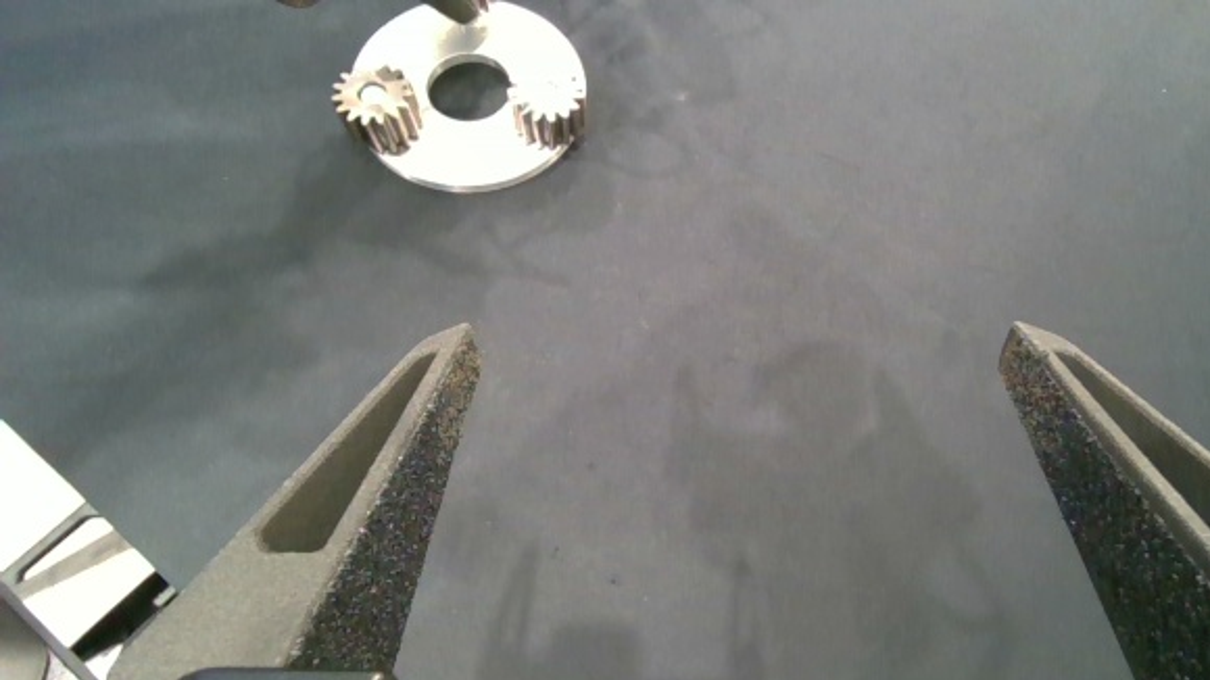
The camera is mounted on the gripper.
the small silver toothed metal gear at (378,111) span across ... 41 mm
